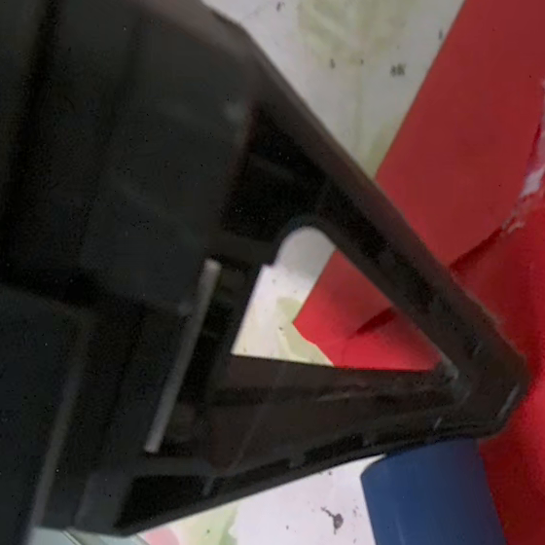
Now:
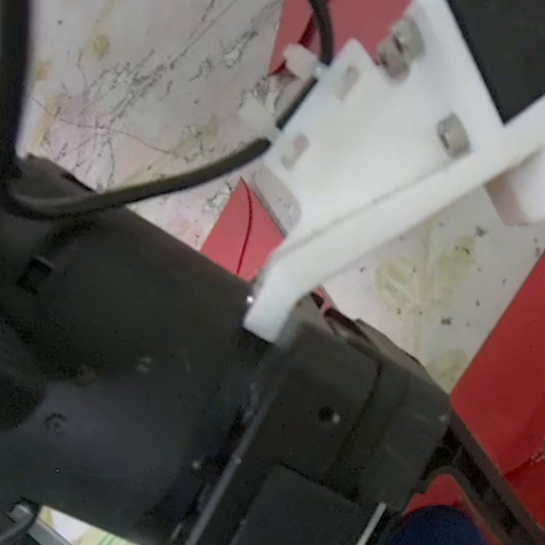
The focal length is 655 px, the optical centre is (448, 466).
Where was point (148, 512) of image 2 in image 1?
moved
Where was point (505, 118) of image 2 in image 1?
out of view
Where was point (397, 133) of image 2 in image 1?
out of view
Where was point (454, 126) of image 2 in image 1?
out of view
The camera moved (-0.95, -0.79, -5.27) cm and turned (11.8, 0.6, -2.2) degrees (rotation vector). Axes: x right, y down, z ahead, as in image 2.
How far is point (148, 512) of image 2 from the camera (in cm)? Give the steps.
Match in image 1: it moved, so can't triangulate
Estimated depth ≈ 12.0 cm
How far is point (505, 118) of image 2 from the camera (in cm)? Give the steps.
Match in image 1: out of view, so can't triangulate
Estimated depth ≈ 12.5 cm
